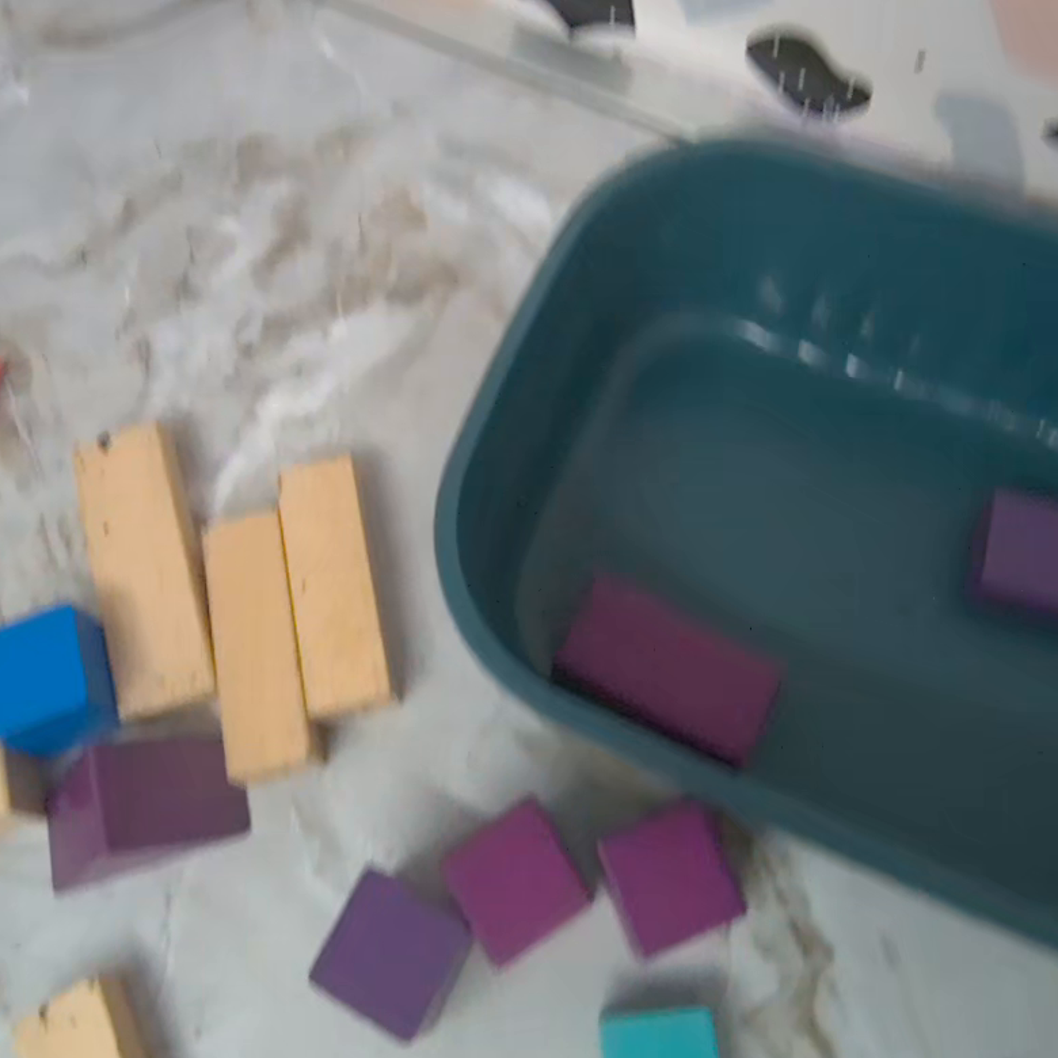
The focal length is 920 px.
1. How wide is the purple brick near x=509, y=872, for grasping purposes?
About 2.9cm across.
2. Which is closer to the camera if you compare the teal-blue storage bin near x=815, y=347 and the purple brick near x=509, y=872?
The nearer one is the purple brick.
